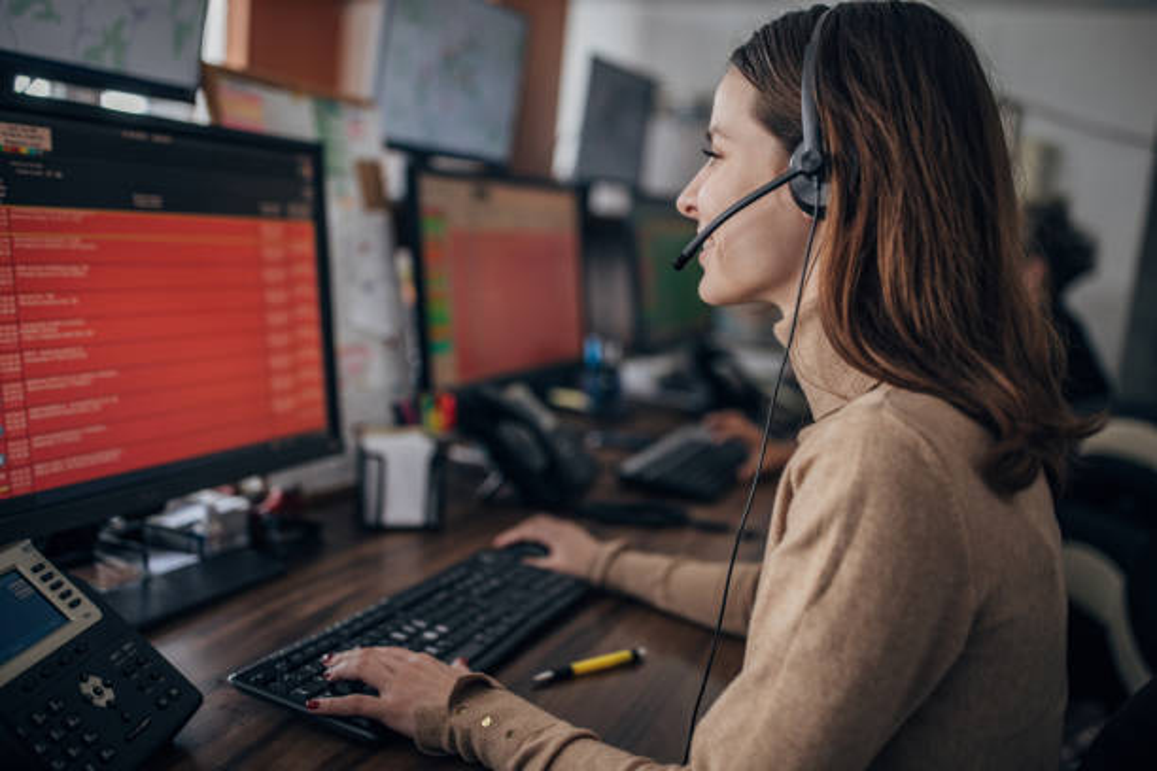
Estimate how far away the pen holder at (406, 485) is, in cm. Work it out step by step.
Endpoints: (400, 428), (400, 530)
Actual size ≈ 14.6 cm
Size in pixels = 530 - 428 = 102 px
Focal length ≈ 760 px
Depth = focal length * actual size / size in pixels = 760 * 14.6 / 102 = 108.8 cm
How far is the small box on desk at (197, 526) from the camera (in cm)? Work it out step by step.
Endpoints: (145, 521), (249, 528)
Actual size ≈ 13.2 cm
Size in pixels = sqrt((249 - 145)^2 + (528 - 521)^2) = 104 px
Depth = focal length * actual size / size in pixels = 760 * 13.2 / 104 = 96.5 cm
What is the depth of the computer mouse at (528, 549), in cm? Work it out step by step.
Endpoints: (503, 551), (548, 548)
Actual size ≈ 5.9 cm
Size in pixels = sqrt((548 - 503)^2 + (551 - 548)^2) = 45 px
Depth = focal length * actual size / size in pixels = 760 * 5.9 / 45 = 99.6 cm
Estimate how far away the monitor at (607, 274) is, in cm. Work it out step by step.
Endpoints: (608, 217), (613, 343)
Actual size ≈ 33.9 cm
Size in pixels = sqrt((613 - 608)^2 + (343 - 217)^2) = 126 px
Depth = focal length * actual size / size in pixels = 760 * 33.9 / 126 = 204.5 cm
